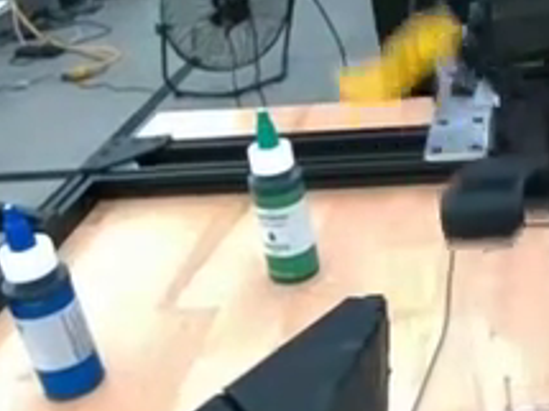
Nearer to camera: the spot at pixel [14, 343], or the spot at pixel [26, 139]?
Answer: spot at pixel [14, 343]
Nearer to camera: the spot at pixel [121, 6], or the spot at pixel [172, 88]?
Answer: spot at pixel [172, 88]
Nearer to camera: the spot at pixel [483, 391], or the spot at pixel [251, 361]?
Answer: spot at pixel [483, 391]
